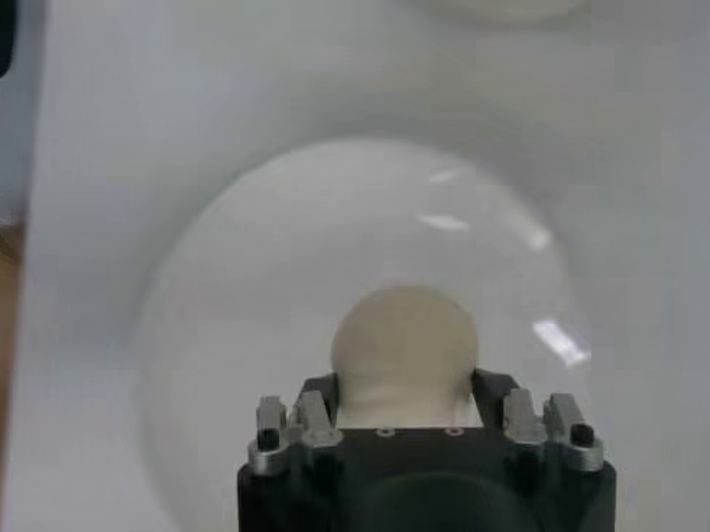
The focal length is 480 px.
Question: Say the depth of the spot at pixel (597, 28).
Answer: 14.9in

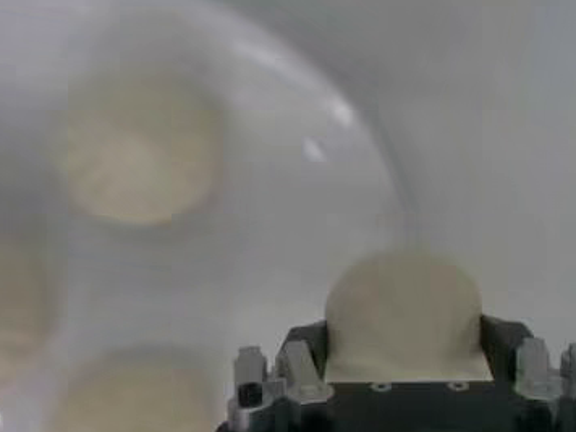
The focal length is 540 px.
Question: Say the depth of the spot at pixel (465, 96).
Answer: 13.9in

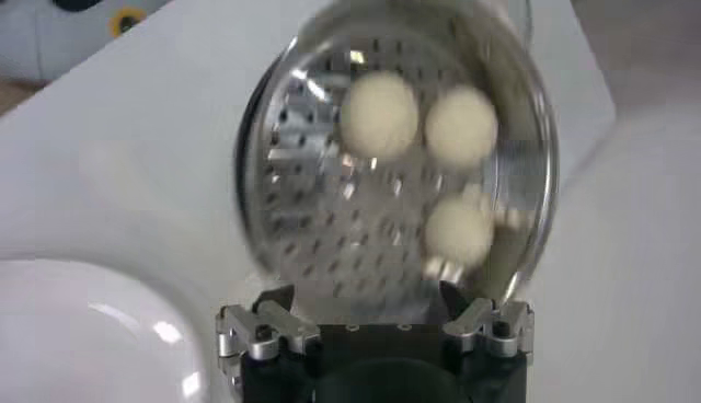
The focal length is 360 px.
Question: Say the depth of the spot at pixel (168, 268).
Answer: 16.1in

